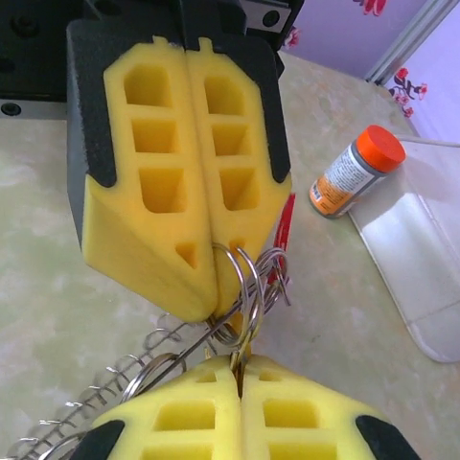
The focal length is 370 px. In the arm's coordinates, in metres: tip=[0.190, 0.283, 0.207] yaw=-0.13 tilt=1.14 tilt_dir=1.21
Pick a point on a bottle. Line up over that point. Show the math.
Bottle: pixel (376, 153)
Spot straight below the gripper: (104, 459)
Gap right in the image ≈ 0.199 m
Gap up in the image ≈ 0.260 m
Image right, in the arm's axes = (cos(yaw), sin(yaw)) = (cos(-0.13), sin(-0.13)) = (0.992, -0.130)
Image up, in the arm's axes = (-sin(yaw), cos(yaw)) = (0.130, 0.992)
Move = gap right × image right + gap up × image up = 0.199 × (0.992, -0.130) + 0.260 × (0.130, 0.992) = (0.231, 0.232) m
Target = tip + move = (0.190, 0.283) + (0.231, 0.232) = (0.421, 0.515) m
Distance to move = √(0.231² + 0.232²) = 0.327 m
Lined up already (within 0.02 m)? 0.327 ≥ 0.02, so no
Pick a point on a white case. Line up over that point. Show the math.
White case: pixel (448, 232)
Spot straight below the gripper: (104, 459)
Gap right in the image ≈ 0.292 m
Gap up in the image ≈ 0.201 m
Image right, in the arm's axes = (cos(yaw), sin(yaw)) = (cos(-0.13), sin(-0.13)) = (0.992, -0.130)
Image up, in the arm's axes = (-sin(yaw), cos(yaw)) = (0.130, 0.992)
Move = gap right × image right + gap up × image up = 0.292 × (0.992, -0.130) + 0.201 × (0.130, 0.992) = (0.316, 0.161) m
Target = tip + move = (0.190, 0.283) + (0.316, 0.161) = (0.506, 0.444) m
Distance to move = √(0.316² + 0.161²) = 0.355 m
Lined up already (within 0.02 m)? 0.355 ≥ 0.02, so no
